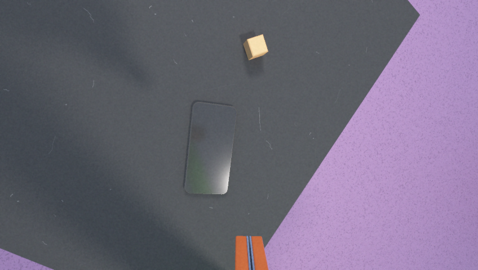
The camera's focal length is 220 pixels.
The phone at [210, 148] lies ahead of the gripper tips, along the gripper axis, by 0.237 m.
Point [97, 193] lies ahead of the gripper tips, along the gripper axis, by 0.209 m.
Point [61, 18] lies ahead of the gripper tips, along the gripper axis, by 0.192 m.
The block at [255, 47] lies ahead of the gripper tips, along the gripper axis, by 0.228 m.
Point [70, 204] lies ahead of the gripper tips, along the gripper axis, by 0.201 m.
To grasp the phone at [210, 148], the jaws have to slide left.
